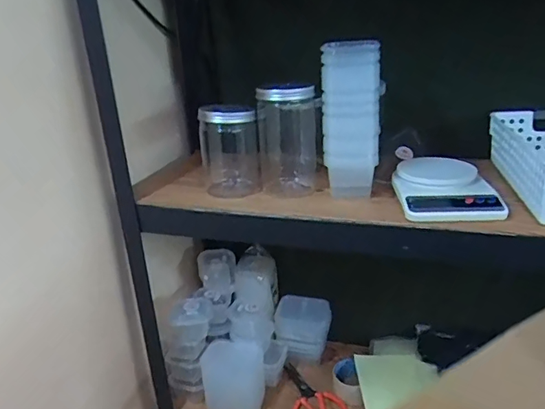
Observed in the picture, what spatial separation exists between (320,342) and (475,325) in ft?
1.024

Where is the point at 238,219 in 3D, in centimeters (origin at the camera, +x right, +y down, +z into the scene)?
(-5.1, 2.2, 70.4)

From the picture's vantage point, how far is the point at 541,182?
0.592m

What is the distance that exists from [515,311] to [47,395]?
2.429ft

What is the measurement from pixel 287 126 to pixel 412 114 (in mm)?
462

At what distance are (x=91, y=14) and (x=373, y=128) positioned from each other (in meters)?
0.423

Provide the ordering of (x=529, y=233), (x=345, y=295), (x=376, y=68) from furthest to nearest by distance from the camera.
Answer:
(x=345, y=295), (x=376, y=68), (x=529, y=233)

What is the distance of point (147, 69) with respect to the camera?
2.929ft

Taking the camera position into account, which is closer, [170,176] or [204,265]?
[170,176]

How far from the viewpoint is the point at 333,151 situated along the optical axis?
696mm

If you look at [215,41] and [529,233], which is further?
[215,41]

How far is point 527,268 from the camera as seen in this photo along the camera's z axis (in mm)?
598

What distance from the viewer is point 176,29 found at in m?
0.922

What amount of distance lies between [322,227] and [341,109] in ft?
0.554

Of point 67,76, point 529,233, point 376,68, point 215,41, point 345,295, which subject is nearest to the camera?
point 529,233

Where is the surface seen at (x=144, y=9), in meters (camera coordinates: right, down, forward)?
(-0.236, -0.357, 0.866)

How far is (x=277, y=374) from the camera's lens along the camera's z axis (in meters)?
0.983

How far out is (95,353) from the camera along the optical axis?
0.816 metres

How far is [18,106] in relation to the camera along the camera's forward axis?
2.338ft

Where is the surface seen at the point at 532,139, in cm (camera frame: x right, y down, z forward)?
(45.1, -11.3, 81.9)

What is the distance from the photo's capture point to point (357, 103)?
2.142 ft

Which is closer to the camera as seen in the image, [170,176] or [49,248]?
[49,248]

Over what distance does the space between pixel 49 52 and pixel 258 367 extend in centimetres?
68.0
